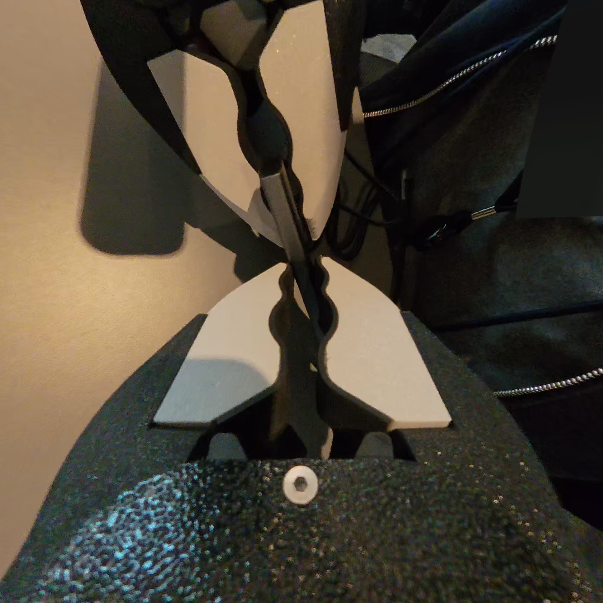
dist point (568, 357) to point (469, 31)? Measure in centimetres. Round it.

about 22 centimetres

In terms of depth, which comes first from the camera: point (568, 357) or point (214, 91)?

point (214, 91)

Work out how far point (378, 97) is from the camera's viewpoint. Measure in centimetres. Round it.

about 25 centimetres

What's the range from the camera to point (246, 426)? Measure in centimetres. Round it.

about 7 centimetres

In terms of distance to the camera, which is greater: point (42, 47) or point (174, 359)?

point (42, 47)

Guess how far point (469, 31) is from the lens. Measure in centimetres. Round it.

about 19 centimetres

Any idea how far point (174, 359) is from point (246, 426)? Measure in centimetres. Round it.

about 3 centimetres

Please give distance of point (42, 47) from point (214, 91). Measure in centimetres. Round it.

about 12 centimetres

